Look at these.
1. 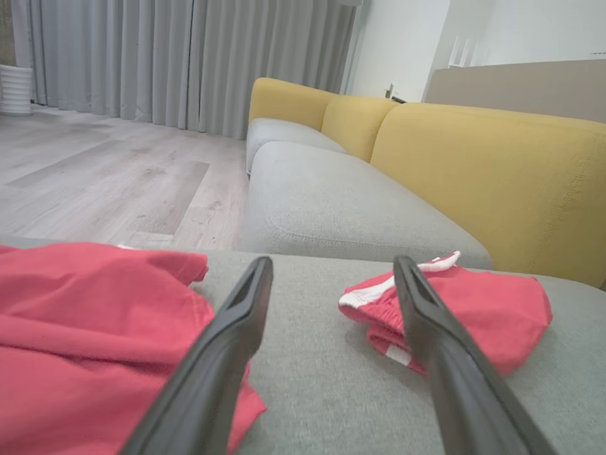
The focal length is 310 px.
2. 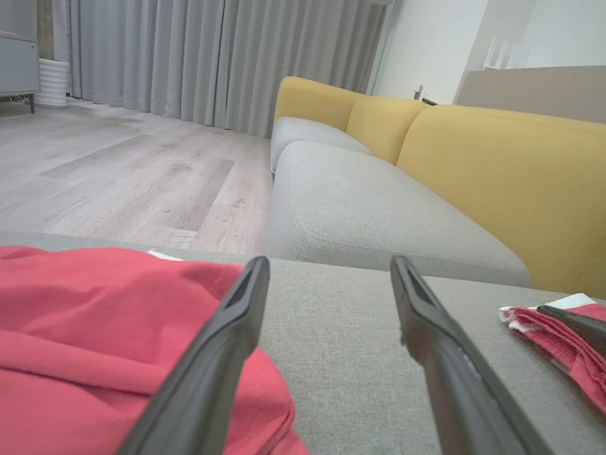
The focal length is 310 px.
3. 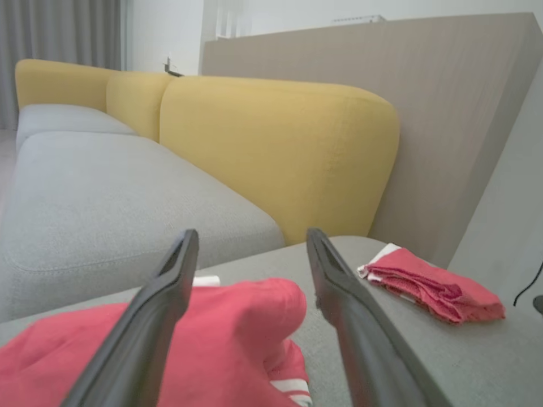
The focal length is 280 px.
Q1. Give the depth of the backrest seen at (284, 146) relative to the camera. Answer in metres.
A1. 0.75 meters

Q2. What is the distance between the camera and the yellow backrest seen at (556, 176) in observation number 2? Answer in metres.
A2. 0.69 meters

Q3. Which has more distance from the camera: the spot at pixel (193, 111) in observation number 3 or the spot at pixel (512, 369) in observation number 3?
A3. the spot at pixel (193, 111) in observation number 3

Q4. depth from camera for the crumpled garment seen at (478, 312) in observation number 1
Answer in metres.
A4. 0.25 meters

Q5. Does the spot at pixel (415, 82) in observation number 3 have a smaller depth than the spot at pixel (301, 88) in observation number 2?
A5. yes

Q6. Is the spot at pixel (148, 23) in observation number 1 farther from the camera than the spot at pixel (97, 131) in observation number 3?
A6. yes

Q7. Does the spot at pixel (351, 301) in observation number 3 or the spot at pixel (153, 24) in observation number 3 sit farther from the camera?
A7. the spot at pixel (153, 24) in observation number 3

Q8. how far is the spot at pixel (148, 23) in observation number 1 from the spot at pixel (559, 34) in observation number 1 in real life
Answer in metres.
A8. 3.25 meters

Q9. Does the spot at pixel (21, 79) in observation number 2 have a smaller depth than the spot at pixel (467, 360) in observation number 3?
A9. no

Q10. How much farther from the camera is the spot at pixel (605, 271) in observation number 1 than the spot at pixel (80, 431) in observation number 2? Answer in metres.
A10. 0.58 meters

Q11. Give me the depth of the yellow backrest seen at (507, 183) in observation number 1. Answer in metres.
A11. 0.75 meters

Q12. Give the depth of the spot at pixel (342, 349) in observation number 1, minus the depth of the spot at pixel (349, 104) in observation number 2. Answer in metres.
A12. -2.36 meters

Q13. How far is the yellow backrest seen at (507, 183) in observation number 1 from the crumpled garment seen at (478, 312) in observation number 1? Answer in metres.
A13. 0.66 meters

